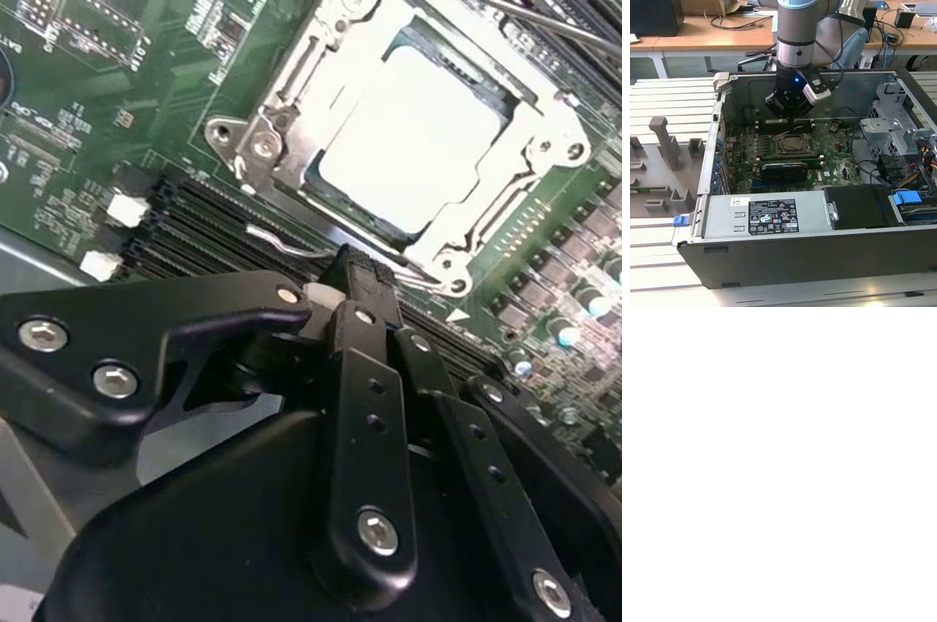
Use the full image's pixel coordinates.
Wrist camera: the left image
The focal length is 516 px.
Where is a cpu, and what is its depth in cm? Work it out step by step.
Pixel: (421, 130)
Edges: (369, 211), (458, 80)
Span in pixels = sqrt((458 - 369)**2 + (211 - 80)**2) = 158 px
Real span ~ 4.4 cm
Depth = focal length * real span / span in pixels = 516 * 4.4 / 158 = 14.4 cm
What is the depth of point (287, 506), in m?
0.072
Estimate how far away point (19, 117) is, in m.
0.148
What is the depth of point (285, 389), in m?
0.117
